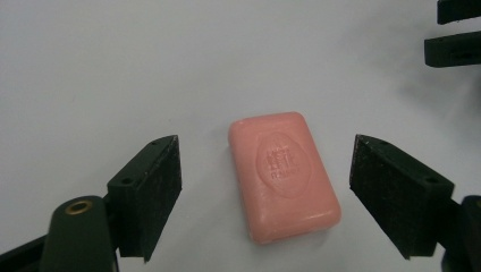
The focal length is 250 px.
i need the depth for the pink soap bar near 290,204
Approximately 13.4 centimetres.
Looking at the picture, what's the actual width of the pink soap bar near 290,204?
I'd put it at 5.1 centimetres.
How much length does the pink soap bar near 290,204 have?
It's 7.4 centimetres long.
